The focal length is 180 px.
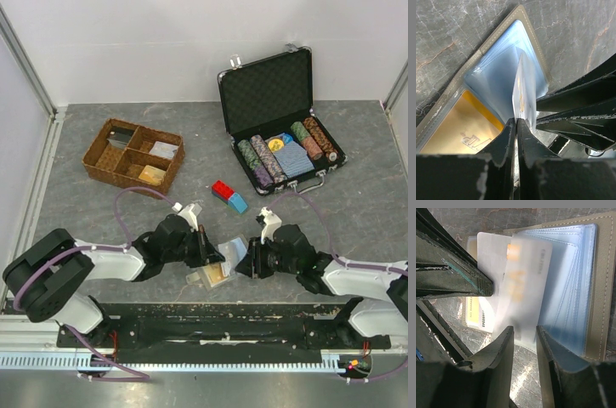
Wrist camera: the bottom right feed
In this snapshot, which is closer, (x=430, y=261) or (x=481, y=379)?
(x=481, y=379)

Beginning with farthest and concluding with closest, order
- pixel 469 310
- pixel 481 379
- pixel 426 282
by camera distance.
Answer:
pixel 469 310, pixel 426 282, pixel 481 379

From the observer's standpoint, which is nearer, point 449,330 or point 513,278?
point 513,278

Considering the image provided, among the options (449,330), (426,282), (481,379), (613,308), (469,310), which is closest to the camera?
(481,379)

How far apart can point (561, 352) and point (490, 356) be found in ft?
0.112

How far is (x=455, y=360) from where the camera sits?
0.813 ft

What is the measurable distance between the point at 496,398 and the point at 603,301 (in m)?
0.097

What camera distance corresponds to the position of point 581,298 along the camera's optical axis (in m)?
0.130

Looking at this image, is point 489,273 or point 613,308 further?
point 489,273

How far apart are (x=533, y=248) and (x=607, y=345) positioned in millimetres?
89

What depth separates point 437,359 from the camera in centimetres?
27.5

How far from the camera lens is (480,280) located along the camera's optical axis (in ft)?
0.463

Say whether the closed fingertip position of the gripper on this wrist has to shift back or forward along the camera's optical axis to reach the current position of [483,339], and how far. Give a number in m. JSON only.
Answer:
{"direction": "forward", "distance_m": 0.059}

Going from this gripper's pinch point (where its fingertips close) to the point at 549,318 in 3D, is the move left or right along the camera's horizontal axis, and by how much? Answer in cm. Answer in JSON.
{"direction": "right", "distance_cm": 1.9}

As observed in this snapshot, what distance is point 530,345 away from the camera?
6.19 inches

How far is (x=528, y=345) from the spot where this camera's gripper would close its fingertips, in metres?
0.018

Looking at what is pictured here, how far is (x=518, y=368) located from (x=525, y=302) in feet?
0.242

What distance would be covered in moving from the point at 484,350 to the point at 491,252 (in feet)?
0.247

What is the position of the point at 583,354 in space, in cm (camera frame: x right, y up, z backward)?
(5.3, -3.6, -13.6)

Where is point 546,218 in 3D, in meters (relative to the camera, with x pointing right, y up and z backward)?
(0.025, 0.074, -0.147)

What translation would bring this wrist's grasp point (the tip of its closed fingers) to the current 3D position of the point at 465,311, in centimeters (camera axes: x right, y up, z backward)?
(-6.5, 1.4, -5.9)

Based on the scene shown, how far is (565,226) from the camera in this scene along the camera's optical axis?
0.433 ft

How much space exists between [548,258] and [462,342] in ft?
0.535

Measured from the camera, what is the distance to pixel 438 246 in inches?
4.95

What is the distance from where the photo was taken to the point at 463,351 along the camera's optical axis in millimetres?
246

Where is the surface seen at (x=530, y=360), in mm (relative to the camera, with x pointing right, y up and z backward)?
(14, -50, -169)

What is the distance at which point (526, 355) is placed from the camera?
171mm
